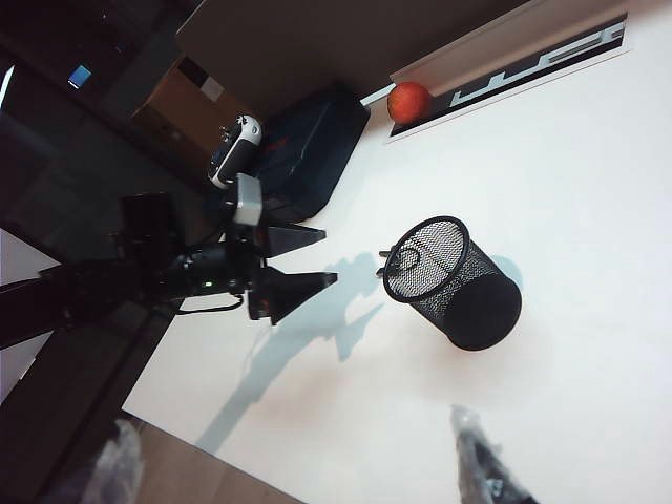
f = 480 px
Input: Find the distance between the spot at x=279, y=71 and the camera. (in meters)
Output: approx. 0.977 m
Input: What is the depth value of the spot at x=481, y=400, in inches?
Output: approx. 16.3 in
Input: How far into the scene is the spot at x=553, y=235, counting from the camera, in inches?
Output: approx. 18.2 in
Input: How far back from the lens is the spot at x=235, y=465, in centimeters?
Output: approx. 60.8 cm
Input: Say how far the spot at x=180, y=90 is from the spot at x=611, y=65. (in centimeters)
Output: approx. 276.1 cm
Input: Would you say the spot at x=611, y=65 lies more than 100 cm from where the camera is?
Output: nope
